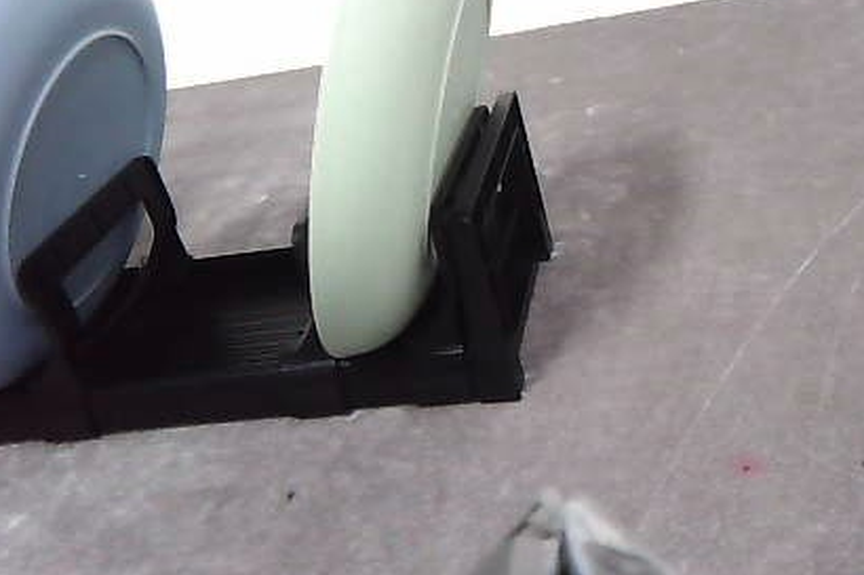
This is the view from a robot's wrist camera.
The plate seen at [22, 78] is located 283 millimeters from the end effector's fingertips.
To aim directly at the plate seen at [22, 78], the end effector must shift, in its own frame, up.
